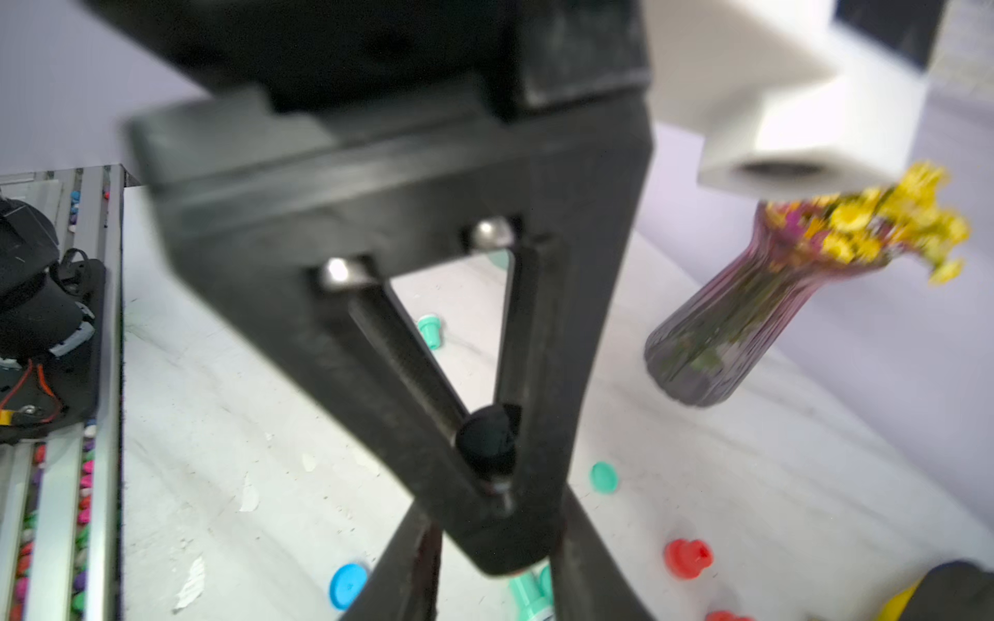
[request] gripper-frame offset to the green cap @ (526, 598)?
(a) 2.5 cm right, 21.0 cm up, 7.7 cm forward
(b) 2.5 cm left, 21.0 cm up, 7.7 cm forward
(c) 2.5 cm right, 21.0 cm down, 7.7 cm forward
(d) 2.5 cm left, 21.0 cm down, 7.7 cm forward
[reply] (c)
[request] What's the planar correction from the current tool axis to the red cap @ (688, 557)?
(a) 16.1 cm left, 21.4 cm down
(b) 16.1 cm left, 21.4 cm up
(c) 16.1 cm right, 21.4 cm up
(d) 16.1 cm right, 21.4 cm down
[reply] (d)
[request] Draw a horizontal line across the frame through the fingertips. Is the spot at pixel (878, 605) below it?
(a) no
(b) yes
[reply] (b)
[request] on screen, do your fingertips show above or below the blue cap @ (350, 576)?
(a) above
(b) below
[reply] (a)
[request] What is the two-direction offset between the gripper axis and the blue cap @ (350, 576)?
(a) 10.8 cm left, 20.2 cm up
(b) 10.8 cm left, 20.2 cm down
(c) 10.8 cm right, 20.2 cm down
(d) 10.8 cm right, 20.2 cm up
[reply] (b)
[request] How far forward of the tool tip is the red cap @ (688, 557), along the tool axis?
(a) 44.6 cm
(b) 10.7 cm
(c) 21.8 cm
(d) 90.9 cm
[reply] (b)
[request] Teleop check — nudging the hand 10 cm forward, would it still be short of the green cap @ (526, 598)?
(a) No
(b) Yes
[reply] (a)
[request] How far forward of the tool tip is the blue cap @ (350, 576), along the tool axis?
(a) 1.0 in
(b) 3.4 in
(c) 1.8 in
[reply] (b)
